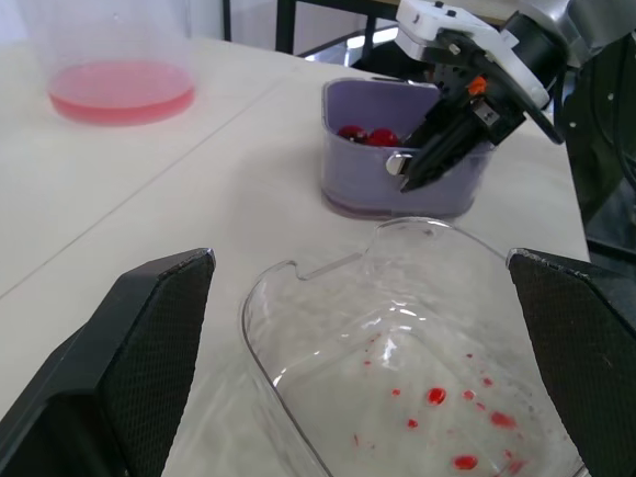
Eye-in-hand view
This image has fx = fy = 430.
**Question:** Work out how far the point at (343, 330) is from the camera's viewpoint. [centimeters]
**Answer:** 27.2 centimeters

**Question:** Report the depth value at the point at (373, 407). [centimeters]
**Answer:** 23.5 centimeters

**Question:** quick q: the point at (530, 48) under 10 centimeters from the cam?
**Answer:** no

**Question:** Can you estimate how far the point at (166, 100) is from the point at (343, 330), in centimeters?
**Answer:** 35.9 centimeters

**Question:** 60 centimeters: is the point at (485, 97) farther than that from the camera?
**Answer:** no

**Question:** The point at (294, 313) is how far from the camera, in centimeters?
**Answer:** 27.6 centimeters

